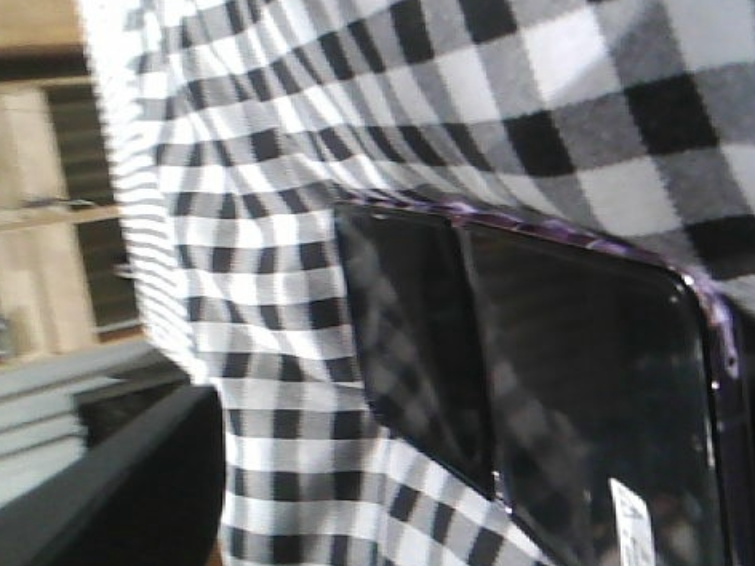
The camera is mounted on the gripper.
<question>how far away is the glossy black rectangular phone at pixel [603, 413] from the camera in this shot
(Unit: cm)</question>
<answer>~12.8 cm</answer>
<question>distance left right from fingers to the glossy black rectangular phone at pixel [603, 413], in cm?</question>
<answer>1.8 cm to the right</answer>
